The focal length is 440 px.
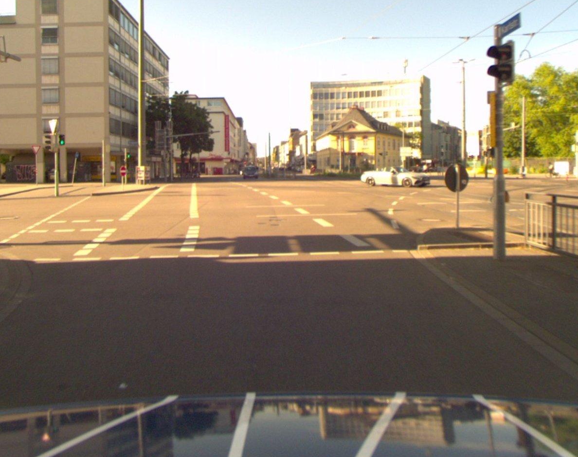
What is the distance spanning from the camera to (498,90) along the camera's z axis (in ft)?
21.1

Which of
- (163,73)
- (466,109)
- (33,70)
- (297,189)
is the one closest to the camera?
(297,189)

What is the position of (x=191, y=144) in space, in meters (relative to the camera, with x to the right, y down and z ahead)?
(-13.83, -11.69, 60.11)

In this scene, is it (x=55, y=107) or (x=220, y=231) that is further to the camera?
(x=55, y=107)

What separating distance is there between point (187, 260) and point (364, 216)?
717 centimetres

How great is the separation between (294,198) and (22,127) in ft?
119

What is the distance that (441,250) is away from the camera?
8.02 metres

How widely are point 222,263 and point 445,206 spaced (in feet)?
35.4

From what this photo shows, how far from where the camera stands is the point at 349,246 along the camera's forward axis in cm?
914

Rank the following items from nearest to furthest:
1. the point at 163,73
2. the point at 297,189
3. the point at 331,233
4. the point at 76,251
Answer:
the point at 76,251 → the point at 331,233 → the point at 297,189 → the point at 163,73

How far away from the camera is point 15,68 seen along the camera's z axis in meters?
41.2

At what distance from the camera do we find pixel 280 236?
34.2 ft

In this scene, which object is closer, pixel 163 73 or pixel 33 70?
pixel 33 70

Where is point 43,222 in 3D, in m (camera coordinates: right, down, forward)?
(-7.75, -0.18, 13.31)

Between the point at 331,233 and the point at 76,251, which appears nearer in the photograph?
the point at 76,251

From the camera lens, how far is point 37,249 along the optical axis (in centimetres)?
925

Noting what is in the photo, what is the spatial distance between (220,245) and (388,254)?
3433mm

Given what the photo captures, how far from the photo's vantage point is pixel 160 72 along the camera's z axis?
205 feet

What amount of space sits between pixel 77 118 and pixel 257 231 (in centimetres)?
3920

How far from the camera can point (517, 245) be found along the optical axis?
331 inches

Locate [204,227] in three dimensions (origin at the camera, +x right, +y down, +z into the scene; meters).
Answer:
(-2.36, -0.04, 11.95)

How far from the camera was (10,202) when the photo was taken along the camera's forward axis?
19.6 meters

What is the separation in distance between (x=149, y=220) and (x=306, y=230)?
206 inches
